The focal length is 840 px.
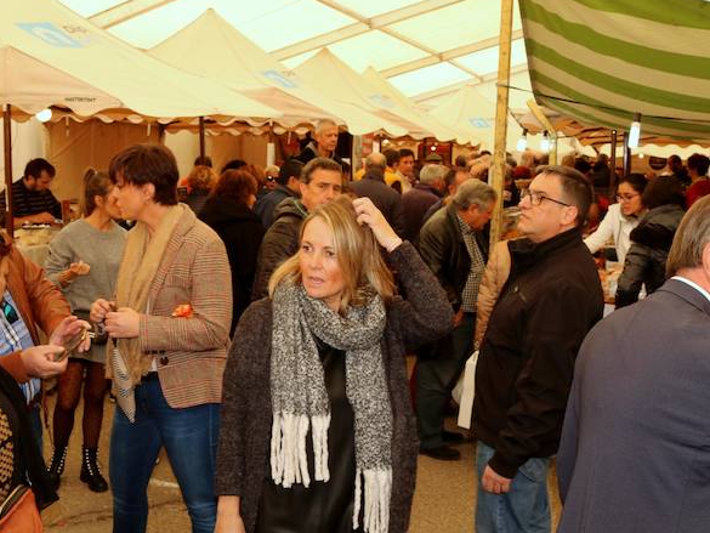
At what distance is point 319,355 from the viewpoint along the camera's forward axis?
2556 mm

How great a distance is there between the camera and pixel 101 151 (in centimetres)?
1483

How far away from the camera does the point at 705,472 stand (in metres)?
1.88

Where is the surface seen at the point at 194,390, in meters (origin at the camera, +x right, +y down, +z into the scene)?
(-0.62, 0.48, 3.22)

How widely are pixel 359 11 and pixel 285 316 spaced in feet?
45.9

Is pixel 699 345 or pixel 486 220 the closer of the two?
pixel 699 345

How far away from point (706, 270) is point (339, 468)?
1189 mm

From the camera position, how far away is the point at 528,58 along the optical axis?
6139 millimetres

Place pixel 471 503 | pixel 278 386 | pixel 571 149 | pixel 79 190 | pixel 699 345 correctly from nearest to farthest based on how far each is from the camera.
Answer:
pixel 699 345, pixel 278 386, pixel 471 503, pixel 79 190, pixel 571 149

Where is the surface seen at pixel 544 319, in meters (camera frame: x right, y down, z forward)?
(0.66, 0.19, 2.97)

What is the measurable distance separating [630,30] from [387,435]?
3456mm

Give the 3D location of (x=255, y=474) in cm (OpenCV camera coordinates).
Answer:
(-30, 63, 253)

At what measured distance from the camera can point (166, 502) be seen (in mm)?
4994

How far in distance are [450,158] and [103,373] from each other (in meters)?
18.8

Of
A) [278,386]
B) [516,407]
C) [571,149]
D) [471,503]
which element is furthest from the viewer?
[571,149]

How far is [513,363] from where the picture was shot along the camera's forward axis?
314 cm

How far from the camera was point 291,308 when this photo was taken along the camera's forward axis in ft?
8.34

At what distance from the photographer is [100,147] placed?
48.6 feet

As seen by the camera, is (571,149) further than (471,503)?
Yes

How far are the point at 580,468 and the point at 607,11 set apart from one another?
3474mm

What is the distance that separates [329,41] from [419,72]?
15.1 ft

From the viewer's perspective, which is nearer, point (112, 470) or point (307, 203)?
point (112, 470)

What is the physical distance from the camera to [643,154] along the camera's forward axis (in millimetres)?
21554
